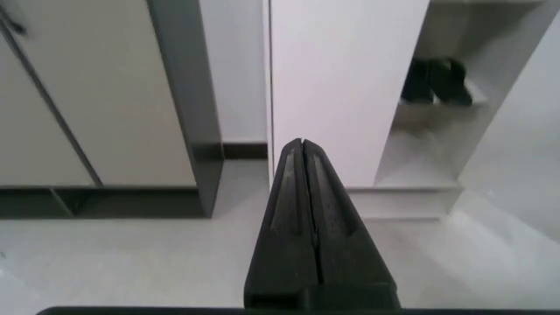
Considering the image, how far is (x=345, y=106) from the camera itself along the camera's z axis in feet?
1.827

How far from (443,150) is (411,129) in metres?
0.106

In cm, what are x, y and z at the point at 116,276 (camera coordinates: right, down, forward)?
(-38.6, 27.1, 67.5)

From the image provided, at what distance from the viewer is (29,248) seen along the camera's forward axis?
72.8cm

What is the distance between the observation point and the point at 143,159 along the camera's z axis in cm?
64.5

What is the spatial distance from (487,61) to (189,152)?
691 mm

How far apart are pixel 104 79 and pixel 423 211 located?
0.817m

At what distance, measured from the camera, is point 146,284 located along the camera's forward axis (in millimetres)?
659

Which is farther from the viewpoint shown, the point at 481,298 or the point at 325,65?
the point at 481,298

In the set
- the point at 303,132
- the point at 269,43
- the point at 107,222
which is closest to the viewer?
the point at 269,43

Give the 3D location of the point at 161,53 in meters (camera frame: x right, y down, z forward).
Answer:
(-0.205, -0.188, 0.495)

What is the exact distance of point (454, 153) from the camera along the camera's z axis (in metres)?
0.735

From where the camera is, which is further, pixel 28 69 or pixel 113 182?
pixel 113 182

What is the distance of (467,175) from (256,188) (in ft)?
1.832

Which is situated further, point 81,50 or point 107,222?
point 107,222

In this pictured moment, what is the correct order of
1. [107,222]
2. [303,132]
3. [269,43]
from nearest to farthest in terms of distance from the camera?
[269,43] < [303,132] < [107,222]

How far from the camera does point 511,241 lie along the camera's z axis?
0.750m

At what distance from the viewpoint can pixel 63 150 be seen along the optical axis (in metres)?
0.623

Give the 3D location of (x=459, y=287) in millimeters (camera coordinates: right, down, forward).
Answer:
(426, 296, 669)

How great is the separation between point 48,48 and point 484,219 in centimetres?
107.3

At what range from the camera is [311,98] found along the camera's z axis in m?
0.549

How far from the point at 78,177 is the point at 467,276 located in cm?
96.6

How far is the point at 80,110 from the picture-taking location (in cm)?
56.2
